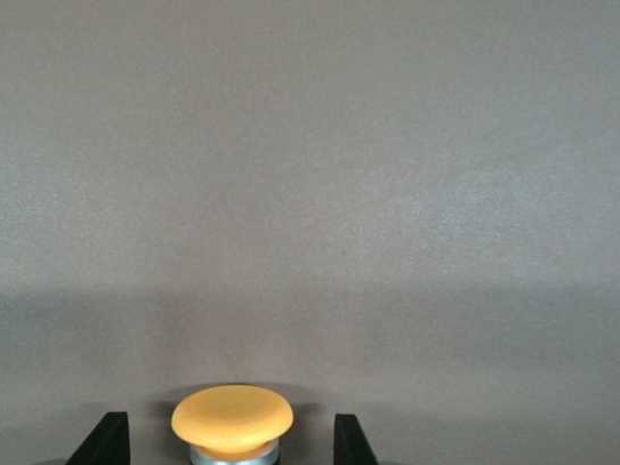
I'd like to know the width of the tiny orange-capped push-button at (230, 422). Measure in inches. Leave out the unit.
1.5
